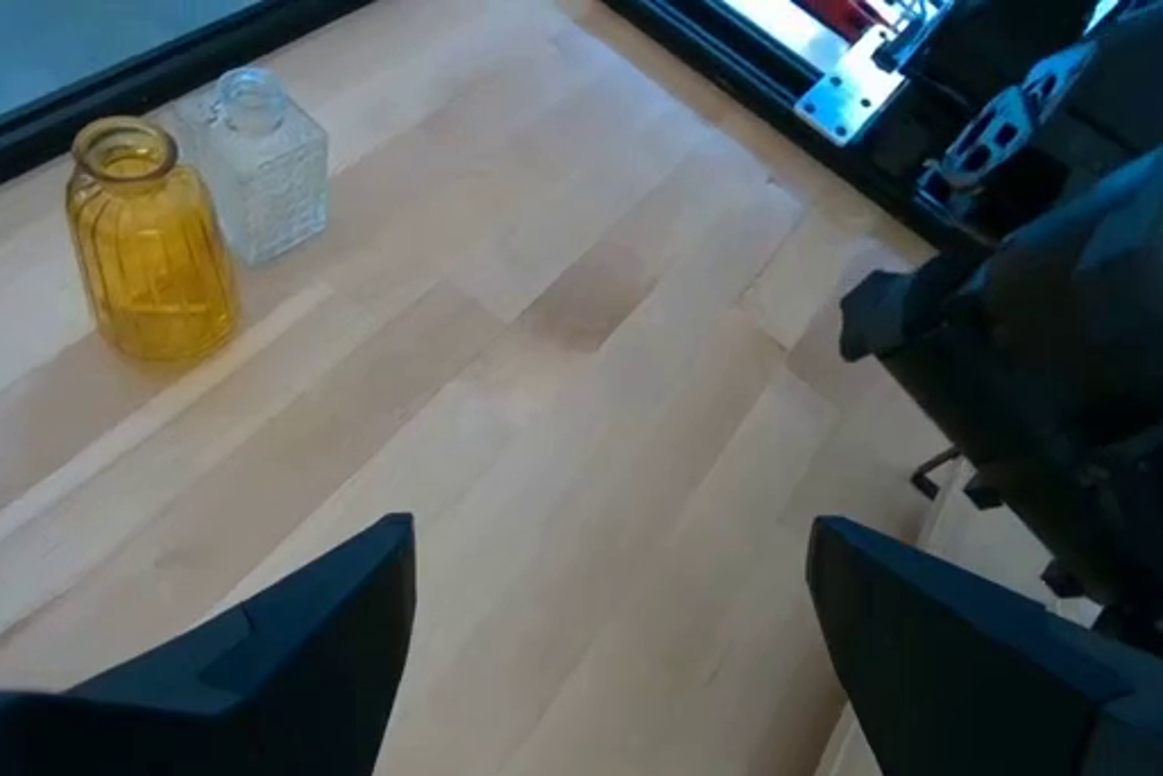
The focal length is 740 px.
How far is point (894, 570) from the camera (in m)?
0.09
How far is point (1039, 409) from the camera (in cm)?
22.6
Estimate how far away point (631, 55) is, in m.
0.58
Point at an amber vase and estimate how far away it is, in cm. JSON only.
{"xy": [141, 214], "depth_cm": 29.1}
